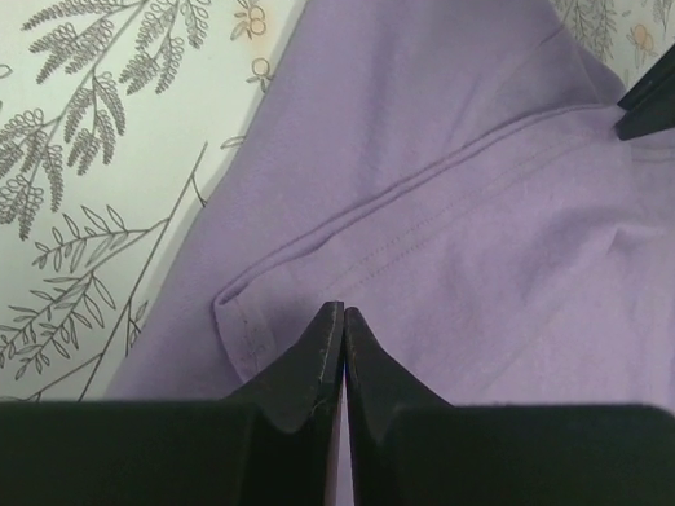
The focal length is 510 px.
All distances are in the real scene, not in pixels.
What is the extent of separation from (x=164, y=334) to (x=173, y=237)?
29 mm

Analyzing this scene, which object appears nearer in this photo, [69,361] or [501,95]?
[69,361]

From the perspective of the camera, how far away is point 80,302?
5.59 inches

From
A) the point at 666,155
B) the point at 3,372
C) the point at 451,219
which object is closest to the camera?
the point at 3,372

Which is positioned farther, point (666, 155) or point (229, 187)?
point (666, 155)

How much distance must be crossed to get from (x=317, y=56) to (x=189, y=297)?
8.8 centimetres

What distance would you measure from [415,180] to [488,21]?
6.8 cm

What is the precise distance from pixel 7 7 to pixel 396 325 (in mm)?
148

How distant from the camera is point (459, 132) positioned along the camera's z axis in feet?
0.626

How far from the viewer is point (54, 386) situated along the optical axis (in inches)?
5.51

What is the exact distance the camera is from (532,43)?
0.199 m

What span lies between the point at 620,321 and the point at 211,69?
226mm

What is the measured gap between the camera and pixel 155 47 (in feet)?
0.484

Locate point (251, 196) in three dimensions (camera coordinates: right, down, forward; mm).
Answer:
(-27, -18, 160)

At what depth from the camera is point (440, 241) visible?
0.623ft

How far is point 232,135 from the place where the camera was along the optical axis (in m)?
0.159

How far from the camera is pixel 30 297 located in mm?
136

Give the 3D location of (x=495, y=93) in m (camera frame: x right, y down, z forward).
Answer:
(0.062, -0.062, 0.196)

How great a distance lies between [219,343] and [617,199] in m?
0.187

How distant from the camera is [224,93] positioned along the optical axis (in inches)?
6.18

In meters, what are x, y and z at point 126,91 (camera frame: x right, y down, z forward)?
(-0.060, -0.046, 0.144)

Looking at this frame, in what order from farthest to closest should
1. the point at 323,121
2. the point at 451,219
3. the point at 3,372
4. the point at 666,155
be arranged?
the point at 666,155
the point at 451,219
the point at 323,121
the point at 3,372

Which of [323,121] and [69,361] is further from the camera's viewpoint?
[323,121]
